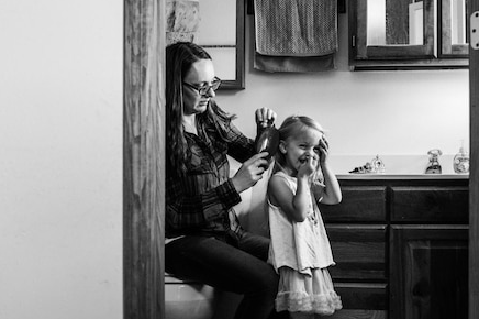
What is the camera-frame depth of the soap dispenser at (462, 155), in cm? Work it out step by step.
Opposite edges: (461, 140), (461, 174)
True size across the view ≈ 14.4 cm
Size in pixels = 174 − 140 = 34 px
Focal length ≈ 590 px
Distance from the camera = focal length × true size / size in pixels = 590 × 14.4 / 34 = 249.9 cm
